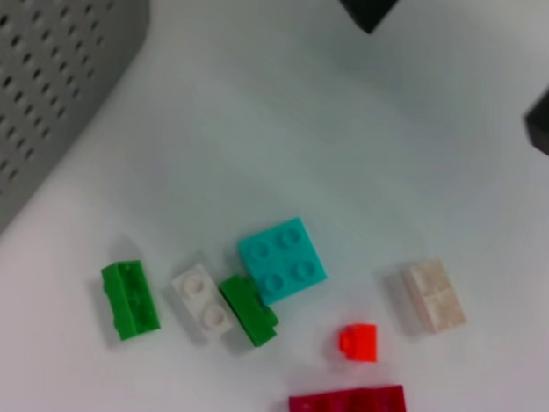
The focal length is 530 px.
What is the distance between the camera and the teal block at pixel [283, 258]? No need to be exact.
9 inches
Check: the spot at pixel [121, 237] nearer than 4.3 inches to camera? Return a boolean.
false
i need the depth for the spot at pixel [323, 108]
No need to be exact.
10 inches
